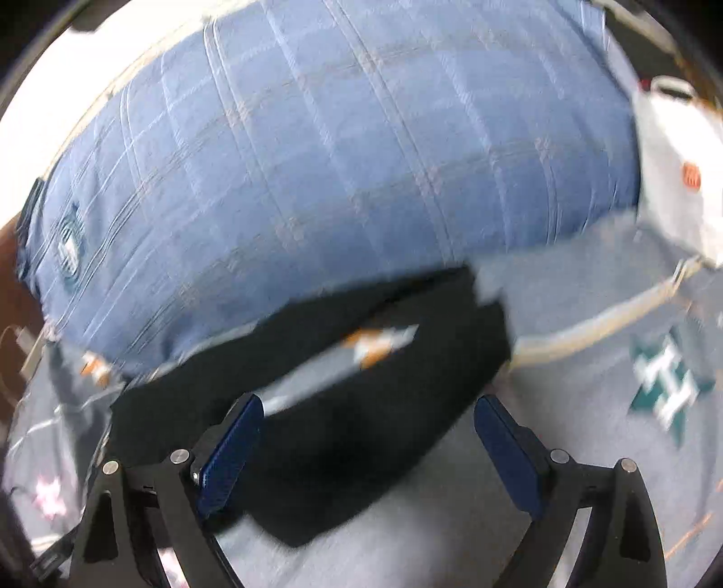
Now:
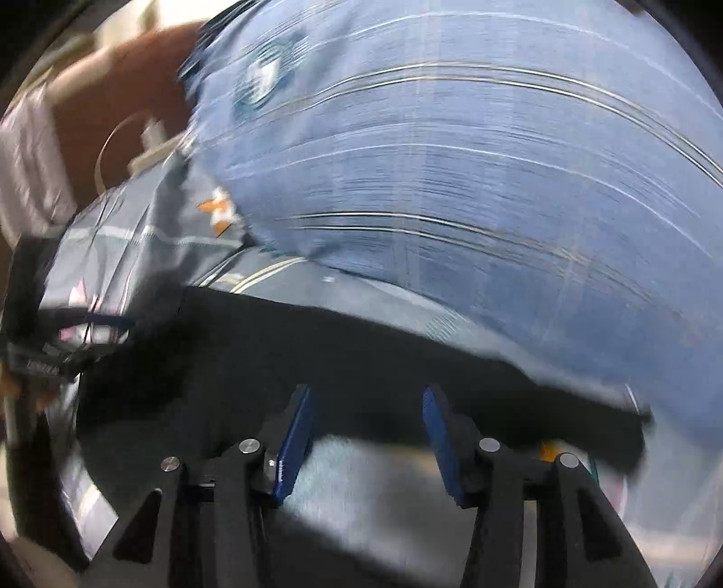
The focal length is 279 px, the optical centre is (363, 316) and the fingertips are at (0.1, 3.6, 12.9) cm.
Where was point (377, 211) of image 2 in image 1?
[171, 297]
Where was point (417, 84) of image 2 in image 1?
[147, 198]
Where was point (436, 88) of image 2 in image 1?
[156, 193]
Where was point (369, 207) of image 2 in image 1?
[166, 298]
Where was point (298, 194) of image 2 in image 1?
[129, 320]
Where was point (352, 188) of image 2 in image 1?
[152, 293]
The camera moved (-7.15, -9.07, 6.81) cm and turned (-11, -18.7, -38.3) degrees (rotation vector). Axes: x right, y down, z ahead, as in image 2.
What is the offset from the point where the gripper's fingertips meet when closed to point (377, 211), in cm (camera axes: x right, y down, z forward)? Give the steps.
Match in image 1: (171, 297)
Lens distortion: too large to triangulate
Estimated depth ≈ 24.9 cm
Right of the camera ≈ 1.3 cm
Down from the camera ≈ -9.9 cm
From the fingertips = (right, down, depth) - fingertips = (1.3, -9.9, 24.9) - (0.1, 3.6, 12.9) = (1.2, -13.5, 12.0) cm
Between the fingers? no
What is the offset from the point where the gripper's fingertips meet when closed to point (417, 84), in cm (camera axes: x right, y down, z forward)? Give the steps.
Match in image 1: (147, 198)
Lens distortion: too large to triangulate
Estimated depth ≈ 17.5 cm
Right of the camera ≈ 4.7 cm
Down from the camera ≈ -19.9 cm
From the fingertips = (right, down, depth) - fingertips = (4.7, -19.9, 17.5) - (0.1, 3.6, 12.9) = (4.6, -23.5, 4.6) cm
Between the fingers? no
